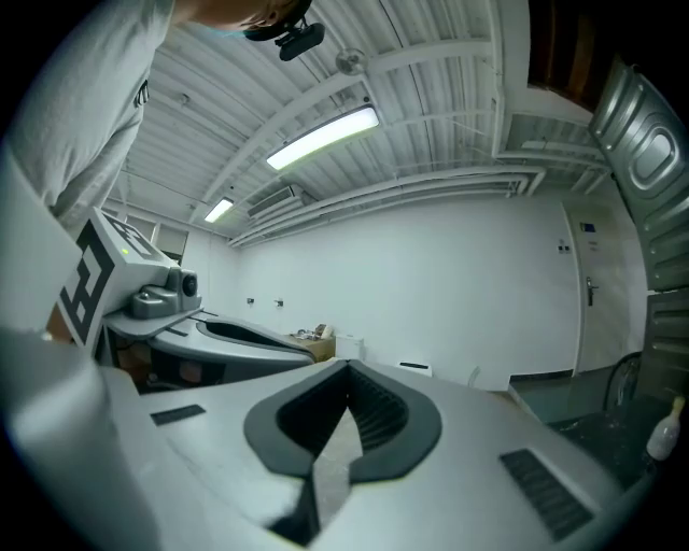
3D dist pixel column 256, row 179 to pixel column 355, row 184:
1.5 meters
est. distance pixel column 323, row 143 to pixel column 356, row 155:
0.6 meters
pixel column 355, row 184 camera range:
2.2 meters
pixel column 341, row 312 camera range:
2.3 meters
